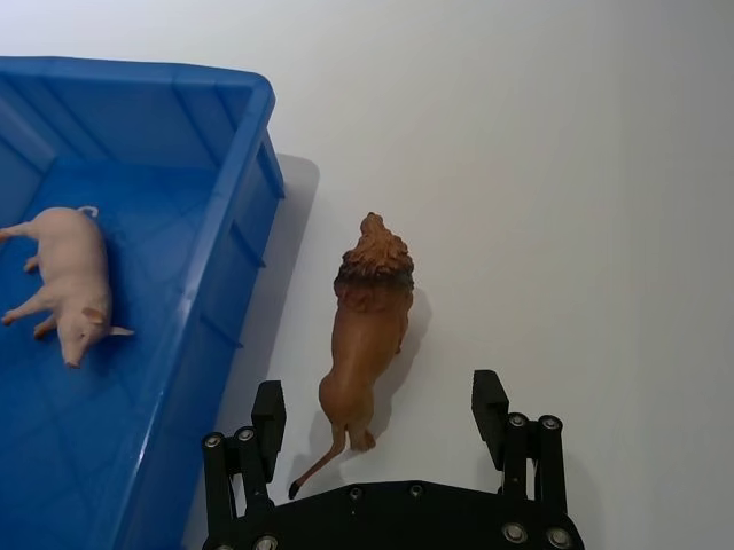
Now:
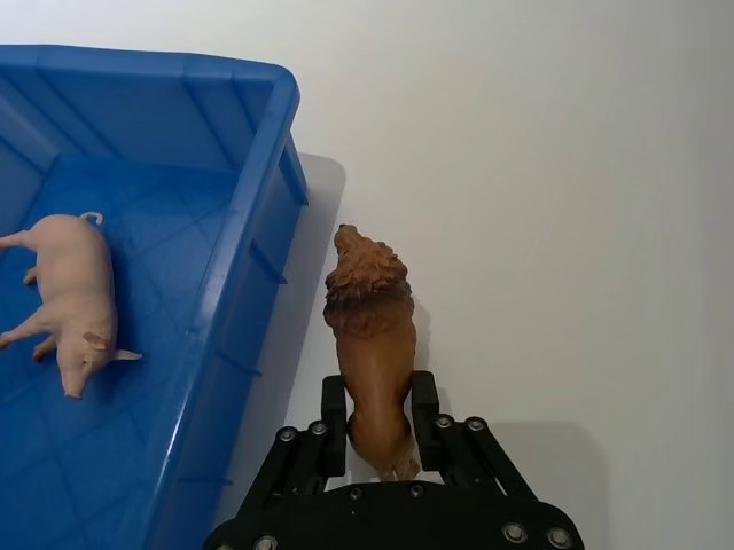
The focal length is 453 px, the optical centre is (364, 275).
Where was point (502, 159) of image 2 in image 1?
[459, 157]
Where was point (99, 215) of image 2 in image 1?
[94, 209]
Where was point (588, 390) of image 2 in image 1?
[533, 353]
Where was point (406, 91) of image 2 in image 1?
[373, 98]
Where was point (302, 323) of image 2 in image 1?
[279, 302]
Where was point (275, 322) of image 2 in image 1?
[256, 302]
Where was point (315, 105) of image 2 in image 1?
[292, 112]
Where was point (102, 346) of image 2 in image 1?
[99, 320]
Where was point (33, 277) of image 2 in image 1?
[34, 265]
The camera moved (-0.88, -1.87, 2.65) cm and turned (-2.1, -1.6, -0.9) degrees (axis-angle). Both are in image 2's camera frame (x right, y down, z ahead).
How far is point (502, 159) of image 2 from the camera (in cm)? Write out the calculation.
Same point in image 1: (459, 157)
Lens distortion: small
With the camera's turn undone = (459, 157) rotated by (2.1, 1.6, 0.9) degrees = (475, 140)
Shift in x = 475 - 502 = -27 px
Pixels from centre = 475 - 364 = 111 px
Depth = (focal length × move right - pixels from centre × move ahead) / shift = (453 × (-0.88) - 111 × 2.65) / (-27) = (-398.64 - 294.15) / (-27) = -692.79 / (-27) = 25.7 cm
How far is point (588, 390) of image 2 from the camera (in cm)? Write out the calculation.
Same point in image 1: (533, 353)
Lens distortion: small
With the camera's turn undone = (533, 353) rotated by (2.1, 1.6, 0.9) degrees = (545, 340)
Shift in y = 340 - 390 = -50 px
Pixels from centre = 340 - 275 = 65 px
Depth = (focal length × move down - pixels from centre × move ahead) / shift = (453 × (-1.87) - 65 × 2.65) / (-50) = (-847.11 - 172.25) / (-50) = -1019.36 / (-50) = 20.4 cm
